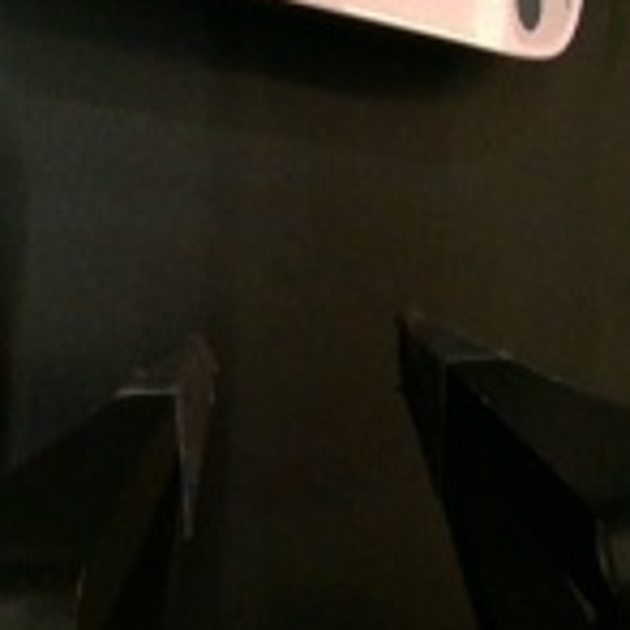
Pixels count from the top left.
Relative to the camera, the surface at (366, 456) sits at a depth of 21 centimeters.
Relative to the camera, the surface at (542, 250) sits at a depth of 22 centimeters.
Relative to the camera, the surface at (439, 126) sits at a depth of 21 centimeters.
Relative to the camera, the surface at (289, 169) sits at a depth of 19 centimeters.
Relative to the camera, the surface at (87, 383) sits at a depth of 17 centimeters.
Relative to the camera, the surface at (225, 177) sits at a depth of 18 centimeters.
